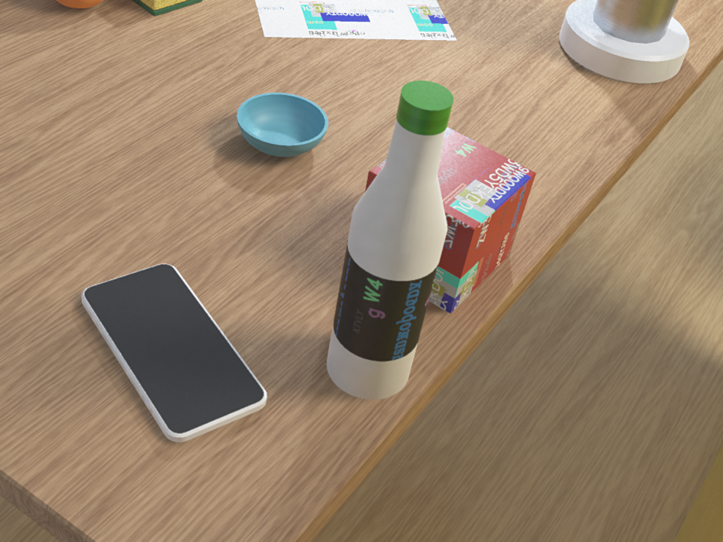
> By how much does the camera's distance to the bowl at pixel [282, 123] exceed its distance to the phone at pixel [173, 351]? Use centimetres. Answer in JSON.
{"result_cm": 22.2}
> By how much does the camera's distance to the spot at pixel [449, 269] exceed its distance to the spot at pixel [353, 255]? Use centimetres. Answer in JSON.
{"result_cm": 12.0}
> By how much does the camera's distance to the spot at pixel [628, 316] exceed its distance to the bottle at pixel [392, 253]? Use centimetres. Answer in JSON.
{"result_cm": 137.7}
